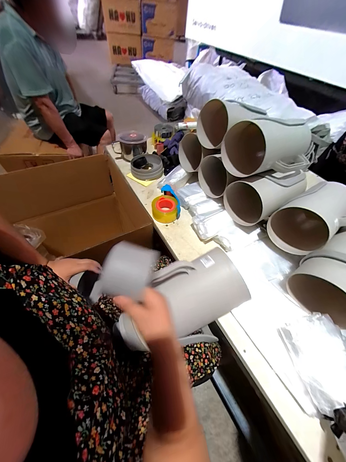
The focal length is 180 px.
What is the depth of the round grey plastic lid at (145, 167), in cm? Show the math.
Edge pixels: (130, 167), (163, 167)
Actual size ≈ 16.2 cm
Size in the image = 163 - 130 = 33 px
Depth = focal length · actual size / size in the image = 180 · 16.2 / 33 = 88.4 cm
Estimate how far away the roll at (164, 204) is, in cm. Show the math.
Edge pixels: (166, 184), (166, 224)
Actual size ≈ 16.1 cm
Size in the image = 224 - 184 = 40 px
Depth = focal length · actual size / size in the image = 180 · 16.1 / 40 = 72.5 cm
